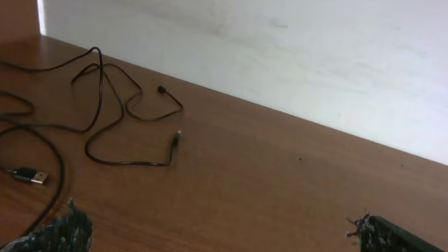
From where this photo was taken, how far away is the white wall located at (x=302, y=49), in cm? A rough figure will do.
Around 57 cm
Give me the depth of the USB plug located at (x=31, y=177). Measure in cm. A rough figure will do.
Around 31 cm
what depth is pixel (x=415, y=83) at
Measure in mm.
Around 544 mm
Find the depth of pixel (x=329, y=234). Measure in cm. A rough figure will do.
Around 34 cm
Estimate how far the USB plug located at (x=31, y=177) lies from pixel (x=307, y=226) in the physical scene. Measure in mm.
Around 314 mm
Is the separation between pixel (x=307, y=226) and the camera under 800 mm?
Yes
